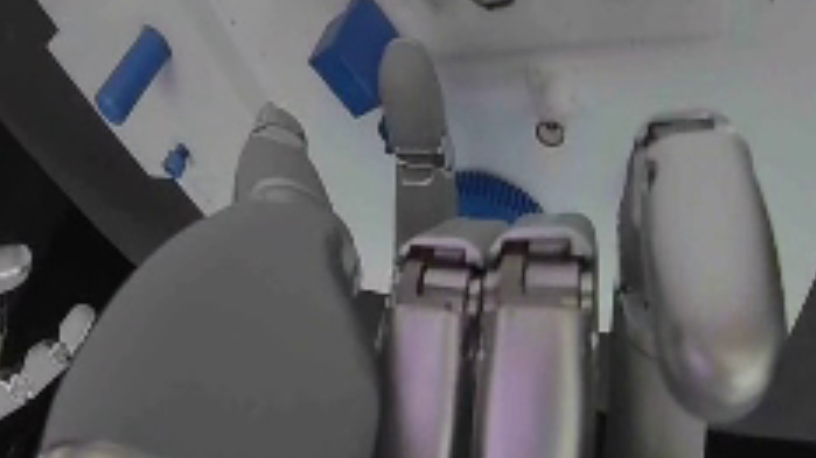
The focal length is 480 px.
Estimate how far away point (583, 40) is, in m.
0.119
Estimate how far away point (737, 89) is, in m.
0.111
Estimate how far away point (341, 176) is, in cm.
21.6
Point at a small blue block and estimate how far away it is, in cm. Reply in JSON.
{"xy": [351, 50], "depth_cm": 13.0}
